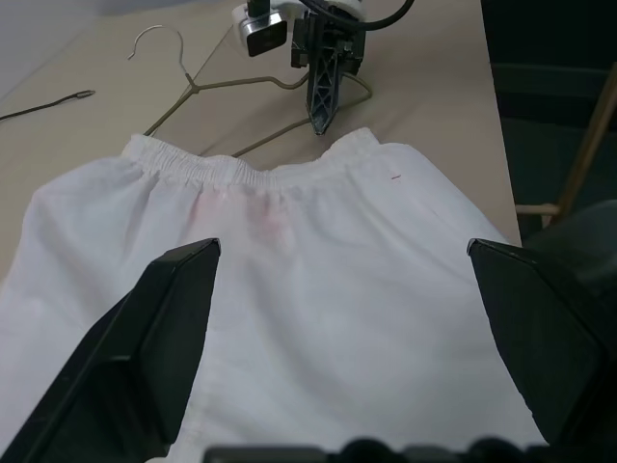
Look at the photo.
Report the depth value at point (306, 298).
Roughly 26.7 cm.
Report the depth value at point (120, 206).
Roughly 35.5 cm.
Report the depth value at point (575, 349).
Roughly 6.4 cm.
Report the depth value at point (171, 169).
Roughly 38.7 cm.
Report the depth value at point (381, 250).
Roughly 27.6 cm.
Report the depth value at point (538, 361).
Roughly 7.4 cm.
